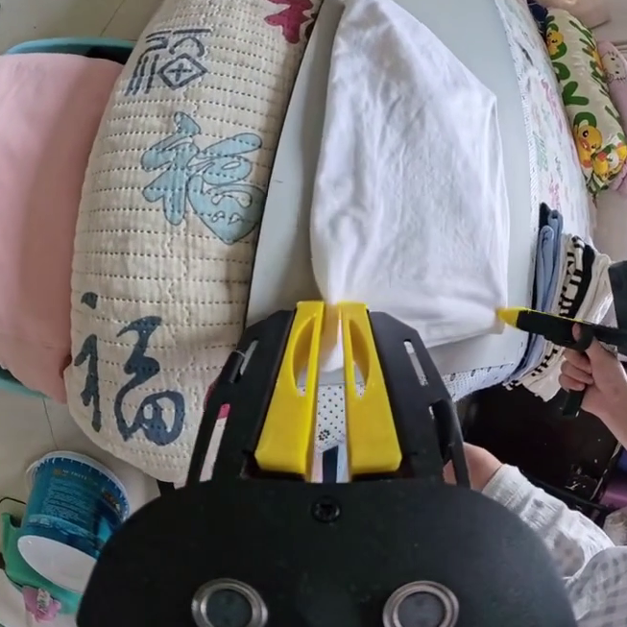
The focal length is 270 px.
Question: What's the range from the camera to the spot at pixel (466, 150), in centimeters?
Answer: About 30.4cm from the camera.

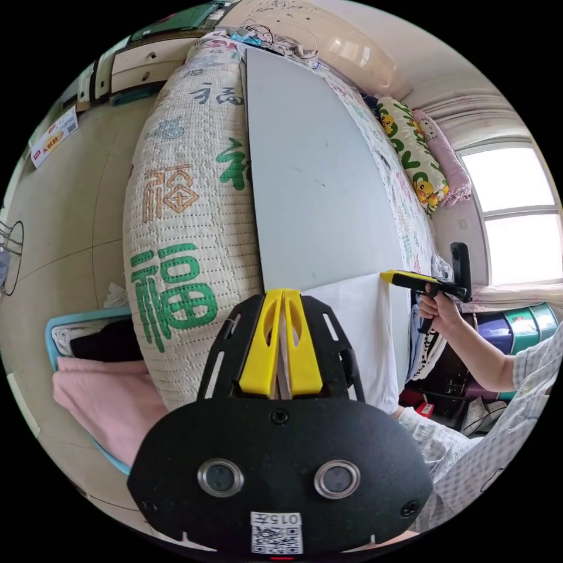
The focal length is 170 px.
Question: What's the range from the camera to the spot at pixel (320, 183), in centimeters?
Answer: About 34.8cm from the camera.

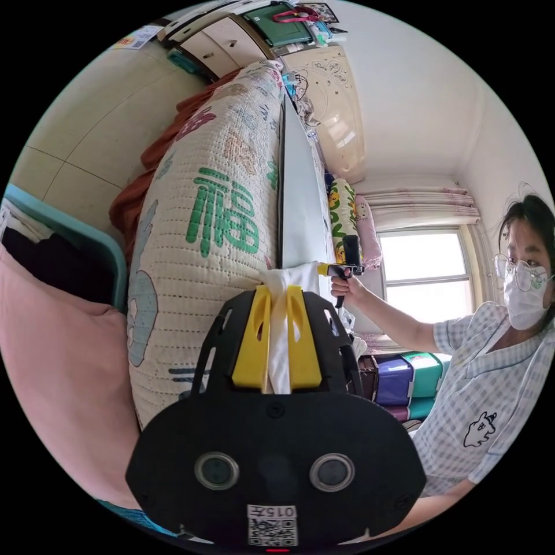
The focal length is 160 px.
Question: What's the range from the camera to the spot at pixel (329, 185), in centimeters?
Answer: About 214.6cm from the camera.

